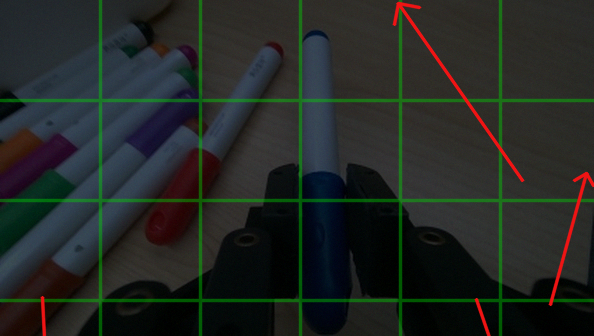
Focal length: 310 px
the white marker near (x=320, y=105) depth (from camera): 5.4 inches.
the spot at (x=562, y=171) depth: 6.1 inches.
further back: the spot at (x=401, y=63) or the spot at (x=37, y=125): The spot at (x=401, y=63).
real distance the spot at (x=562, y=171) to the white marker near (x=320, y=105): 5.2 inches.
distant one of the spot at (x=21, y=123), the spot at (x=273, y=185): The spot at (x=21, y=123).
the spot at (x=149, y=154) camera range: 6.0 inches.
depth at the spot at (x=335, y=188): 3.8 inches.
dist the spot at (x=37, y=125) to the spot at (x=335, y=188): 6.4 inches.
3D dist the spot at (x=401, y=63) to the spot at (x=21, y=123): 8.7 inches.
